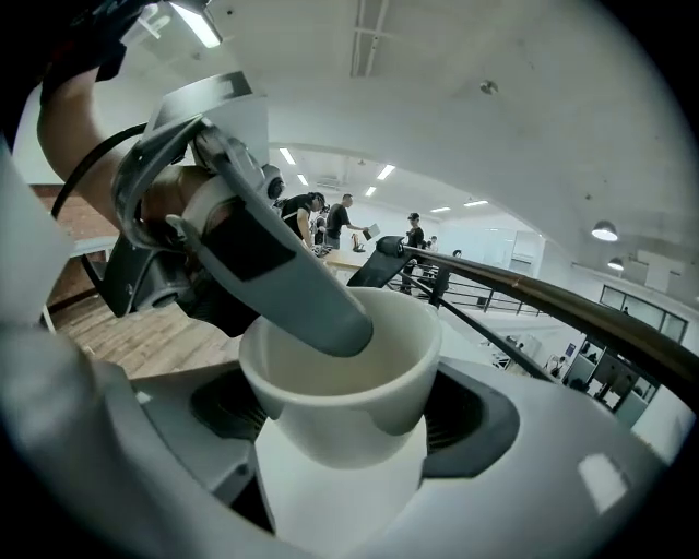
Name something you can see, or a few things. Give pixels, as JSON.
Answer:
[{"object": "cup", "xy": [340, 381]}]

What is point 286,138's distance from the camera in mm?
1763

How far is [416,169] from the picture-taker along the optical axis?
2.03 meters

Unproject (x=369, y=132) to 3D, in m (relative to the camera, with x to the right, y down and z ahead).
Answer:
(0.279, -1.942, 1.786)

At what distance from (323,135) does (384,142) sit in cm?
82.9

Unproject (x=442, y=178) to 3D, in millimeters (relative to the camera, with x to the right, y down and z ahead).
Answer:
(1423, -1496, 2081)

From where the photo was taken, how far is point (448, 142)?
1.78 meters

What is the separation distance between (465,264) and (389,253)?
70.3 centimetres

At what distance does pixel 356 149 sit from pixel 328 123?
1.719 feet

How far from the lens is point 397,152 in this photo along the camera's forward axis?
1.91m

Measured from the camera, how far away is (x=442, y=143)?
1.80 meters

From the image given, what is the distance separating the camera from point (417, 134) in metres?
1.77

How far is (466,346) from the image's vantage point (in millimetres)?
420

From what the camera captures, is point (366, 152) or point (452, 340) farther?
point (366, 152)

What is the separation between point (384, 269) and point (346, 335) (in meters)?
1.20

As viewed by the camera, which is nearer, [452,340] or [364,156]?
[452,340]

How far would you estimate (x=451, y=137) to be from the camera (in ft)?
5.68

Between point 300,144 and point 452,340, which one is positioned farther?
point 300,144
